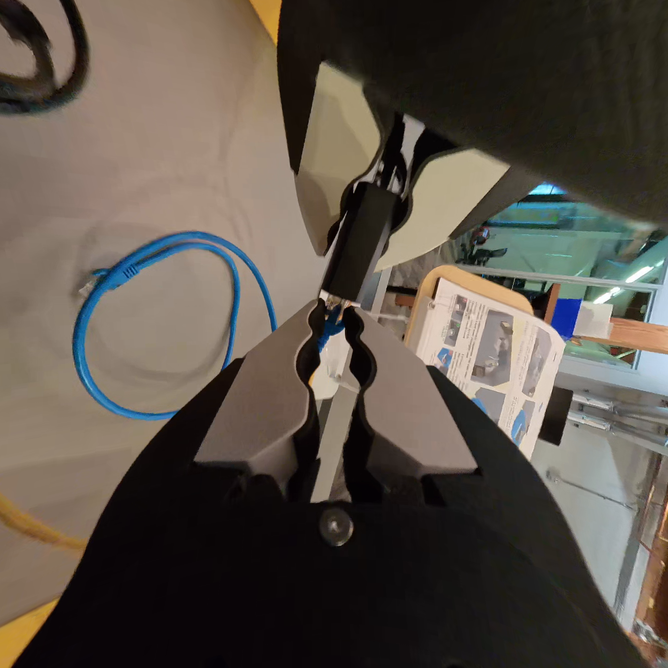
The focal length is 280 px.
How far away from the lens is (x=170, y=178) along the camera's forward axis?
23.8 cm

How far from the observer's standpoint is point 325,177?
115 mm

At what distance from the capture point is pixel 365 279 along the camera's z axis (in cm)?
13.0

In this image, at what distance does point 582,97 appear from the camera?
3.6 centimetres

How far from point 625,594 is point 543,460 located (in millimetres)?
1420

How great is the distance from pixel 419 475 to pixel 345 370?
1.878 ft

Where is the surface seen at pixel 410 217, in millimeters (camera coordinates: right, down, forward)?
(33, -50, 121)

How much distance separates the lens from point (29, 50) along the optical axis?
160 mm

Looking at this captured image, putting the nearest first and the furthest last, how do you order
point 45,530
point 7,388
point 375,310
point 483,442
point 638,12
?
point 638,12 → point 483,442 → point 7,388 → point 45,530 → point 375,310

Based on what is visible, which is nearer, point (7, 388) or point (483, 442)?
point (483, 442)

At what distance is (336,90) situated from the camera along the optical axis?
0.09 metres

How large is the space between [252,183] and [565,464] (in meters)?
4.93

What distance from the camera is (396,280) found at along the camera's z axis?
2.90 m

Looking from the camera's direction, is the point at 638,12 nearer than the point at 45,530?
Yes

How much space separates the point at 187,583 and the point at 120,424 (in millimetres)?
266

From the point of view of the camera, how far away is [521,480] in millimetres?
61

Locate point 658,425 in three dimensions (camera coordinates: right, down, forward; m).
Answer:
(3.312, 0.936, 2.861)

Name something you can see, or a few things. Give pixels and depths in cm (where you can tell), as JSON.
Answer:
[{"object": "blue cord plug", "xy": [331, 321]}, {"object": "grey cloth", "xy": [162, 162], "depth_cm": 23.1}]
